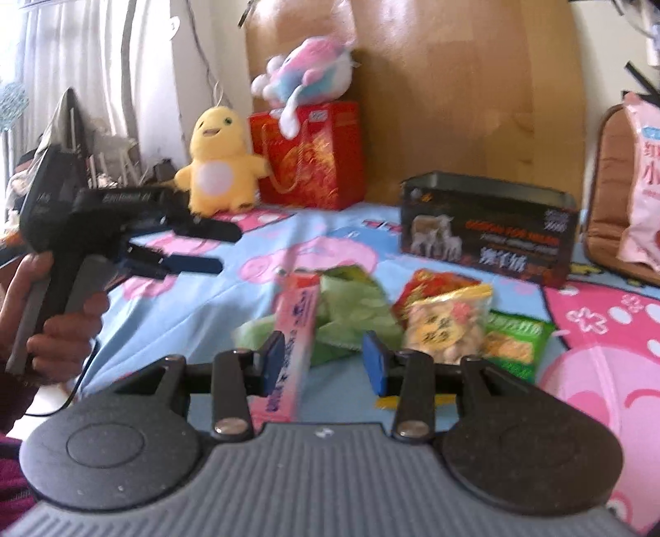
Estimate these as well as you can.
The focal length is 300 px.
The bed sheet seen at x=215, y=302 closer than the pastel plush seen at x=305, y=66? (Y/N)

Y

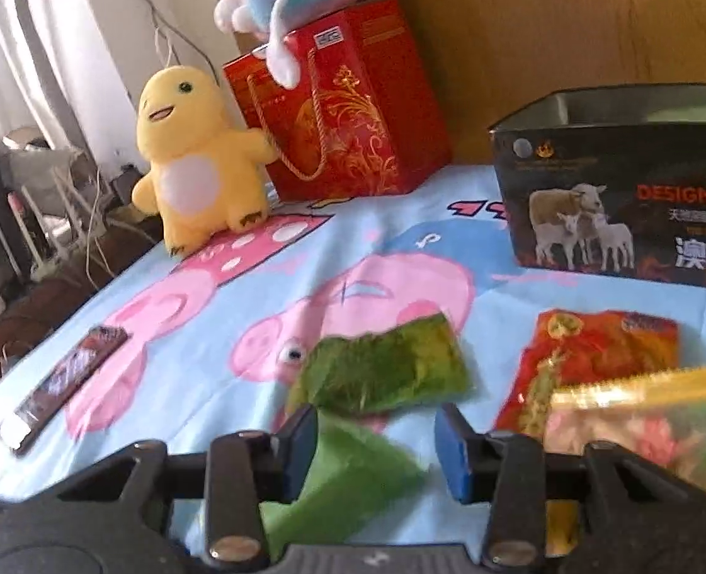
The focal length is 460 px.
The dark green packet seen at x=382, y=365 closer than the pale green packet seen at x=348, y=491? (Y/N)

N

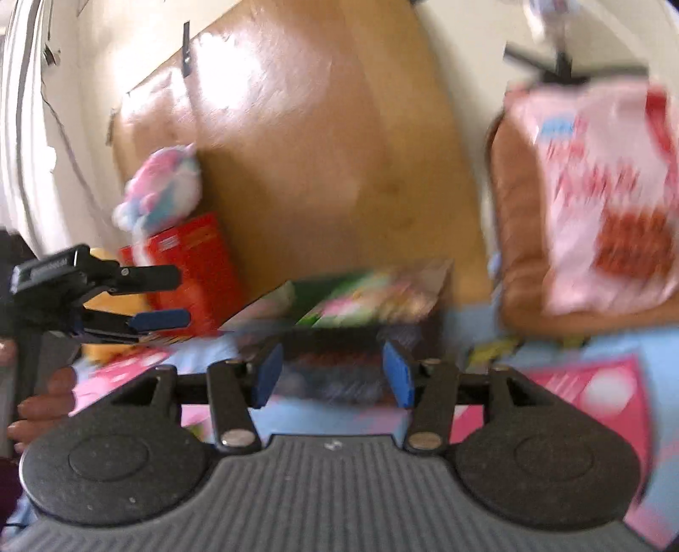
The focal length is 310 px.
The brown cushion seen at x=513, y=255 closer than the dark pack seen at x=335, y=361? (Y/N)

N

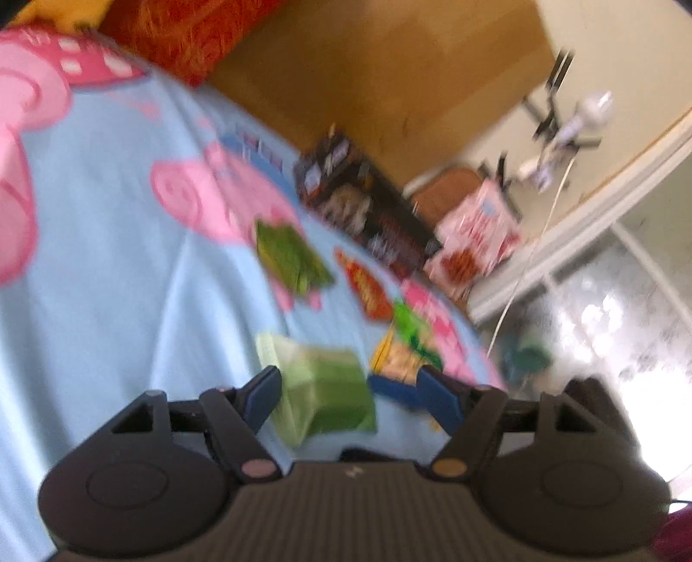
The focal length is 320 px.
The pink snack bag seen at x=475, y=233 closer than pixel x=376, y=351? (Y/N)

N

